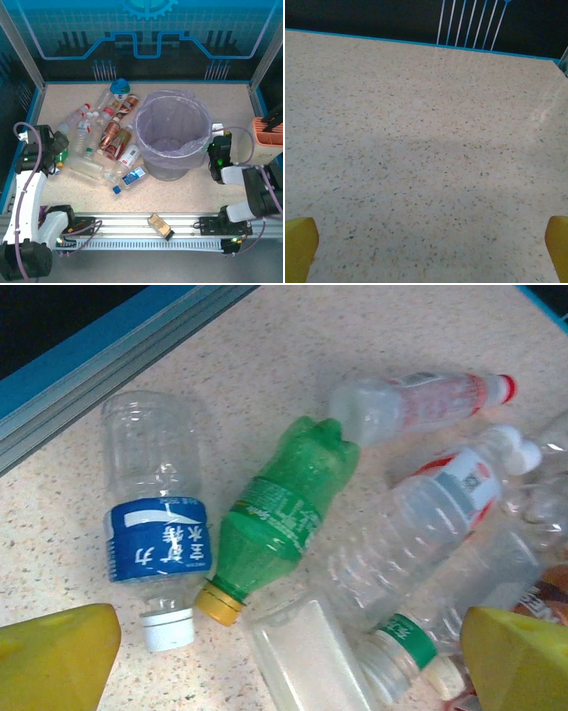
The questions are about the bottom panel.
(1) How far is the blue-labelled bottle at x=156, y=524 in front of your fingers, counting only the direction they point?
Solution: 10.1 centimeters
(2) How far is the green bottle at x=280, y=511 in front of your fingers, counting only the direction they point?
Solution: 12.8 centimeters
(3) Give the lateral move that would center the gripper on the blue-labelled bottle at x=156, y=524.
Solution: 7.7 centimeters left
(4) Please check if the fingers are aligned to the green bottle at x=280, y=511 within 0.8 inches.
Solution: nope
